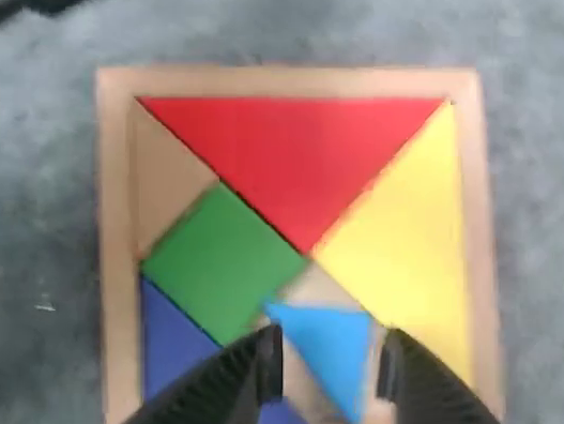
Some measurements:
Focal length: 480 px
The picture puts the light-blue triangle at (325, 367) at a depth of 150 mm.
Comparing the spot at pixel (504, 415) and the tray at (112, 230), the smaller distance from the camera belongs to the tray at (112, 230).
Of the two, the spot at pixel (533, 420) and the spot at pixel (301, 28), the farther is the spot at pixel (533, 420).
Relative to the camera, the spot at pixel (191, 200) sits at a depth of 141 mm.
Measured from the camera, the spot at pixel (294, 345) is 148 mm away.
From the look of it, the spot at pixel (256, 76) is 140 mm from the camera.
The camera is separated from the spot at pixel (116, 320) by 139 mm.
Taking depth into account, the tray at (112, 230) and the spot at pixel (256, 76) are 60 mm apart.
